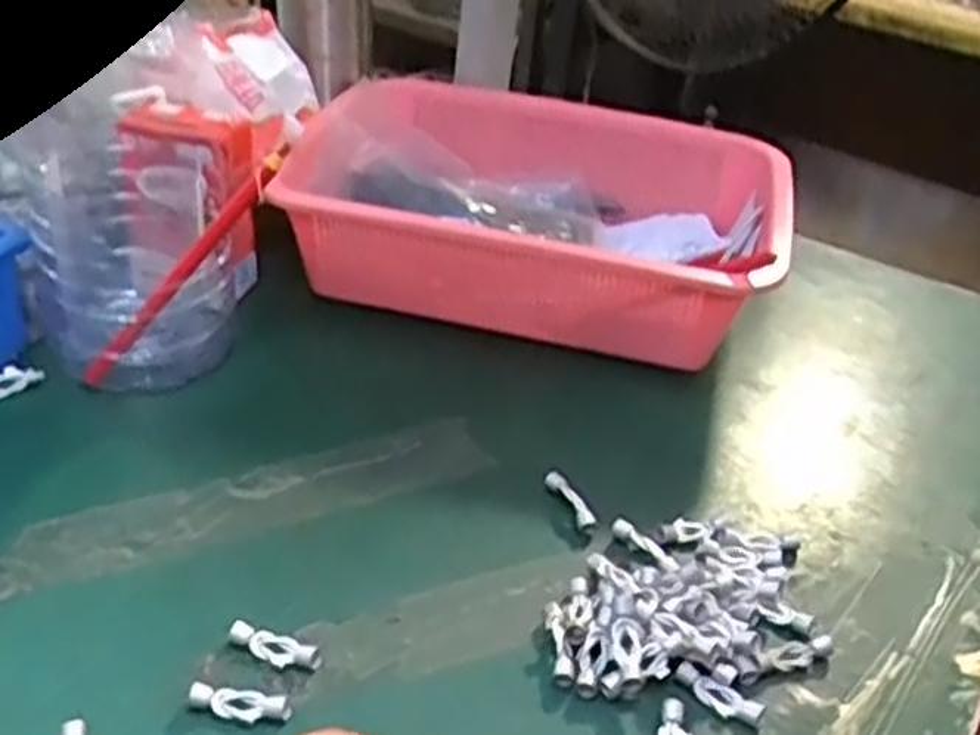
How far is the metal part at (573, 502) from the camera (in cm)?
49.4
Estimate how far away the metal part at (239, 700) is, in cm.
39.0
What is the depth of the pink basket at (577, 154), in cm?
64.7
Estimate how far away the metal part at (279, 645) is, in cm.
41.1
